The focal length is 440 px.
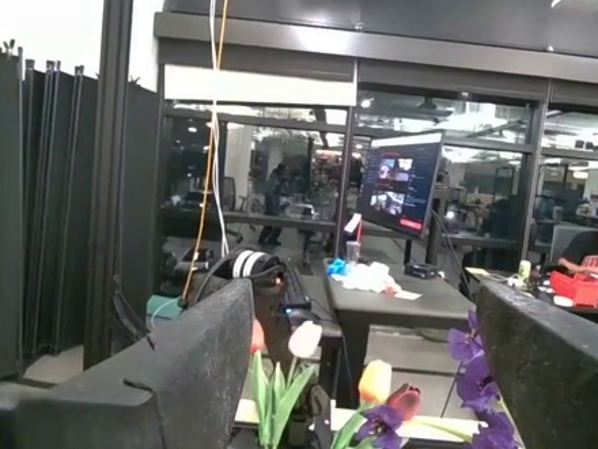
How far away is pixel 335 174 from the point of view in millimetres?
3624

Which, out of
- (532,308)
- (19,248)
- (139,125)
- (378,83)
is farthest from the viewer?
(378,83)

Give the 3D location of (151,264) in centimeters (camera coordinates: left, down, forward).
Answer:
(115.3, 31.4, 355.3)

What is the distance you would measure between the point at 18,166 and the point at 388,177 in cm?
198.2

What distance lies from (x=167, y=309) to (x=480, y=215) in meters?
2.656

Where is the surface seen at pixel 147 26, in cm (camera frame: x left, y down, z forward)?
(115.2, -151.2, 342.0)

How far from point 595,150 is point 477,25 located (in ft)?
4.705

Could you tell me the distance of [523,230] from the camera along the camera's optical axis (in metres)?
3.502

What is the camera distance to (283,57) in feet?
11.446

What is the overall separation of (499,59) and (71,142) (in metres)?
3.050

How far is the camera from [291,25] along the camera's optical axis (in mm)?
3362

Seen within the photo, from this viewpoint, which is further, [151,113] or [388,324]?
[151,113]

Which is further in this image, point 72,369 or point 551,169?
point 551,169

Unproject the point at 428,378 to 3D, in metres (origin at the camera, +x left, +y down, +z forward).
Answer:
(-0.881, 1.043, 2.923)

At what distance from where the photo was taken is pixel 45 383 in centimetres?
250.7

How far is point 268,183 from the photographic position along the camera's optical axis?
144.29 inches

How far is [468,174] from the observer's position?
3.561 meters

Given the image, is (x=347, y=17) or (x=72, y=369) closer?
(x=72, y=369)

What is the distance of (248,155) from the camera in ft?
11.988

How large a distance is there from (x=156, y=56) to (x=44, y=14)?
109.5 centimetres

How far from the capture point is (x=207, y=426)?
0.255ft

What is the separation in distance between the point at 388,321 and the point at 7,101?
2218 millimetres

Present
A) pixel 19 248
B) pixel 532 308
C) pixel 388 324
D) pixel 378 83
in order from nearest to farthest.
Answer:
pixel 532 308 < pixel 388 324 < pixel 19 248 < pixel 378 83
